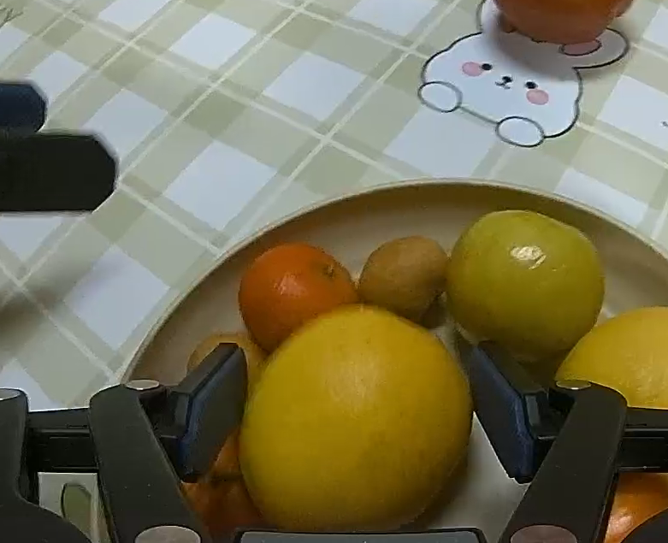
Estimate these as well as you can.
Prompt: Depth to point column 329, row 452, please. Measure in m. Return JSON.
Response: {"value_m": 0.122}

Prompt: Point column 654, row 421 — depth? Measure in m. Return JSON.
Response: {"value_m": 0.090}

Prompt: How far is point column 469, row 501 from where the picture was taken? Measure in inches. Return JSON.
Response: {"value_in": 7.2}

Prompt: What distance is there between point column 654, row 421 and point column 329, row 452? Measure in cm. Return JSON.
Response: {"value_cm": 6.1}

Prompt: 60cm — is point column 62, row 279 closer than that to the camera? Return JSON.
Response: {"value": true}

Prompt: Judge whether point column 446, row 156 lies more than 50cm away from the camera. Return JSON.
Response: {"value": false}

